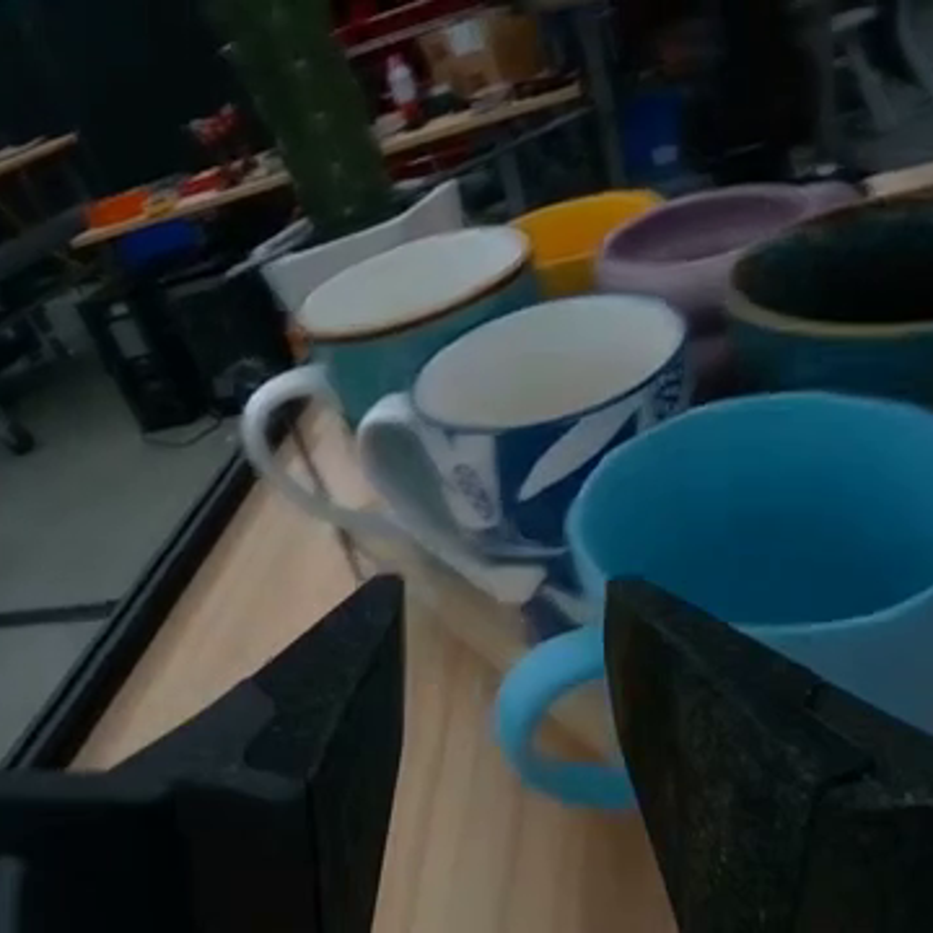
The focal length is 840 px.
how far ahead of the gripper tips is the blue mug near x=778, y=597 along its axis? 10.4 cm.
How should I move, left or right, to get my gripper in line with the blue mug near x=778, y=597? Right.
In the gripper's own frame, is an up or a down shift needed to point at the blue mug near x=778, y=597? Down.
